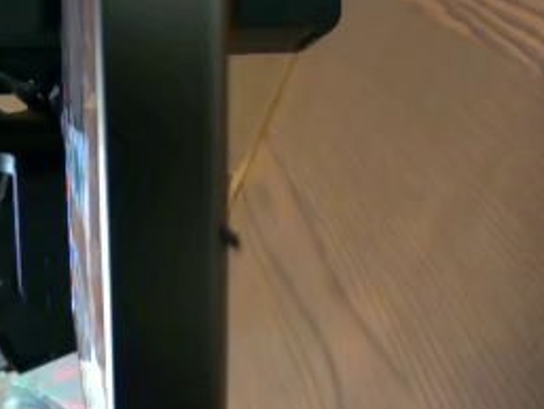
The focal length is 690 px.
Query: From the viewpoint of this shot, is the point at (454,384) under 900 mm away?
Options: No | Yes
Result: Yes
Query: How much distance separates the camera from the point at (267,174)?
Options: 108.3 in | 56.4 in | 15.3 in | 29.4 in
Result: 29.4 in
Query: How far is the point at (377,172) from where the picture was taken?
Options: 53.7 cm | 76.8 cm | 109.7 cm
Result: 53.7 cm
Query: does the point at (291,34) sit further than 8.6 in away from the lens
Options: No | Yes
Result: No
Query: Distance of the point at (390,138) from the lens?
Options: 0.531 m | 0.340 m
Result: 0.531 m
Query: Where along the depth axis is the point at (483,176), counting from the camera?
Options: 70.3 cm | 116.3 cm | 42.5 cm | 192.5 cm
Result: 42.5 cm
